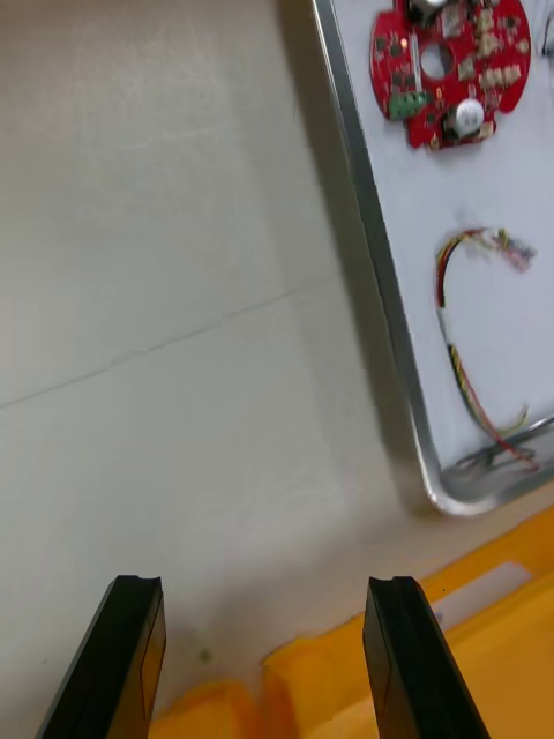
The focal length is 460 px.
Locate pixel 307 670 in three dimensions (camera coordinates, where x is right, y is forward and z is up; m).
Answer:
(0.025, 0.275, -0.183)

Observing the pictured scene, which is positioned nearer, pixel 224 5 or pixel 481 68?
pixel 224 5

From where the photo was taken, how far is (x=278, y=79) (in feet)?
0.768

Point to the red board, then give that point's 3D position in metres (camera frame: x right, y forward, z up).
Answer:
[449,71], at (0.102, 0.251, 0.166)

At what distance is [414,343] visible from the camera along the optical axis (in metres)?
0.281

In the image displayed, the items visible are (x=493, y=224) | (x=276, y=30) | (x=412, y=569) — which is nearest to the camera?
(x=276, y=30)

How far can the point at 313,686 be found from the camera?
26.4 cm

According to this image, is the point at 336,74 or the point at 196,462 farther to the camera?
the point at 196,462

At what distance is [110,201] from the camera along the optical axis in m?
0.221

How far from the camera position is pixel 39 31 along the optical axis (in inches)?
7.99

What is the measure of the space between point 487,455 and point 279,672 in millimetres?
194

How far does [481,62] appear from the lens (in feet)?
0.812

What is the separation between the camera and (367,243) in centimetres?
23.9

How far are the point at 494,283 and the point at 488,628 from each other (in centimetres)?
20.5

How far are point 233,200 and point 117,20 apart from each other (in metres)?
0.096

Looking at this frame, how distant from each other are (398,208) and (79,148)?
173 mm

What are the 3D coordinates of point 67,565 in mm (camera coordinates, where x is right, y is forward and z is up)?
(-109, 246, -107)

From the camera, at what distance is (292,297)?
25.5cm
